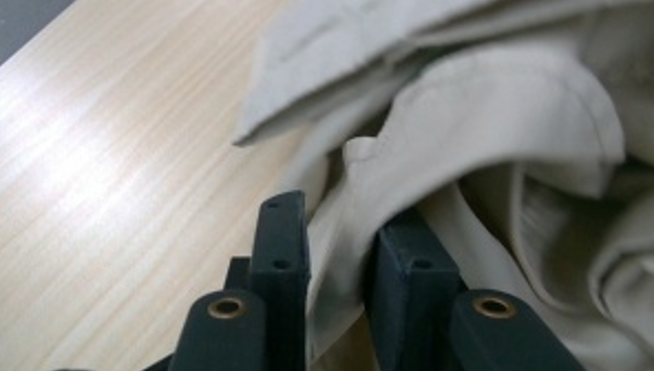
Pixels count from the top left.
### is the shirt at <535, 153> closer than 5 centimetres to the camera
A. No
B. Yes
A.

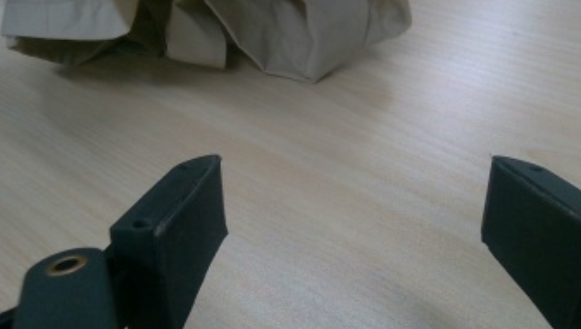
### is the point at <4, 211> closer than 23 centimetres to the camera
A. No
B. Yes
B.

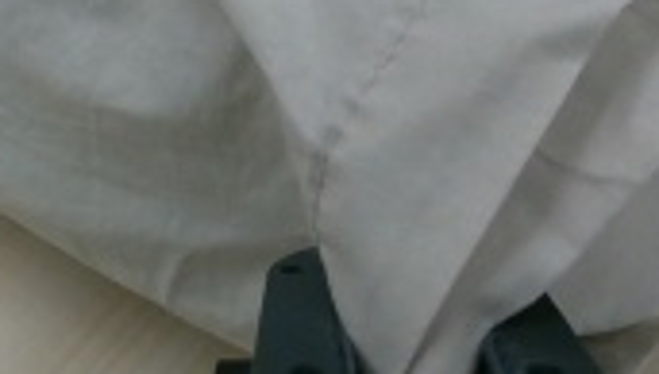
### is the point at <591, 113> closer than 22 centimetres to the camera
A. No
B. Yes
B.

